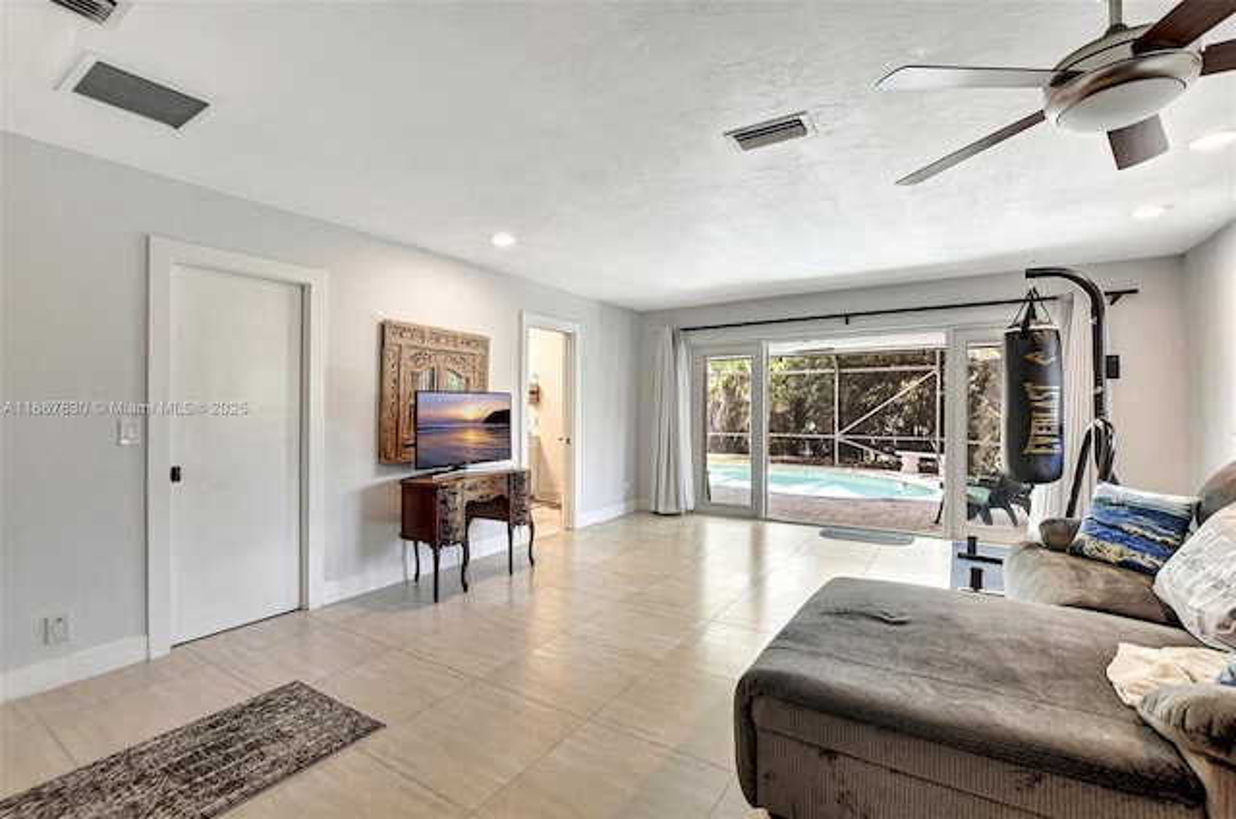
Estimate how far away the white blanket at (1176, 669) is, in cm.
152.1
